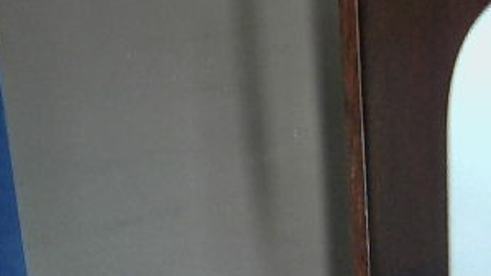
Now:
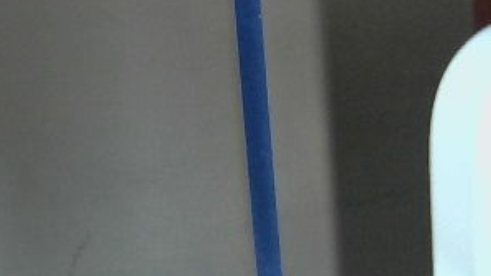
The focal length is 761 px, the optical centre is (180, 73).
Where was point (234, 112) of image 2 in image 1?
out of view
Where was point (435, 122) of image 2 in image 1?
moved
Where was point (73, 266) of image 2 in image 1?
out of view
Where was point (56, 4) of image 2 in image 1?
out of view
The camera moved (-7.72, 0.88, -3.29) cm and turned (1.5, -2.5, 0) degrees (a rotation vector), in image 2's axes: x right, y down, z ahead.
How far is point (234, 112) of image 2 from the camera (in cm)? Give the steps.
Match in image 1: out of view, so can't triangulate
Depth ≈ 27.3 cm
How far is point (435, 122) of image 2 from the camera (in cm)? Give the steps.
Match in image 1: it moved, so can't triangulate
Depth ≈ 11.5 cm
